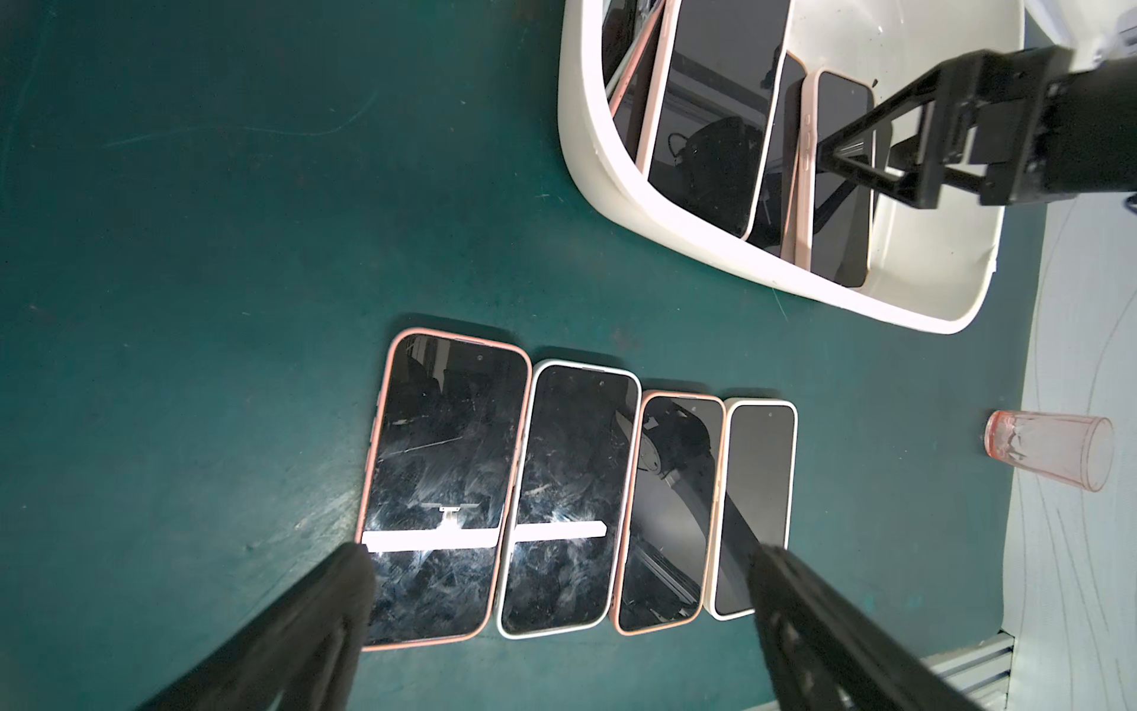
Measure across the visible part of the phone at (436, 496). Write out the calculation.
True size ≈ 7.3 cm
Edge pixels: (364, 484), (506, 508)
Size in the image = sqrt((506 - 364)^2 + (508 - 484)^2) = 144 px
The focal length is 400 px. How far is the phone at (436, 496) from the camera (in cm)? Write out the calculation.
Depth = focal length * true size / size in the image = 400 * 7.3 / 144 = 20.3 cm
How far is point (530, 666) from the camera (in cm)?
23.8
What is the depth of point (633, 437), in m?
0.25
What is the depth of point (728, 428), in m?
0.28
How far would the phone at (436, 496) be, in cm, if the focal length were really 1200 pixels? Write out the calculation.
Depth = focal length * true size / size in the image = 1200 * 7.3 / 144 = 60.8 cm
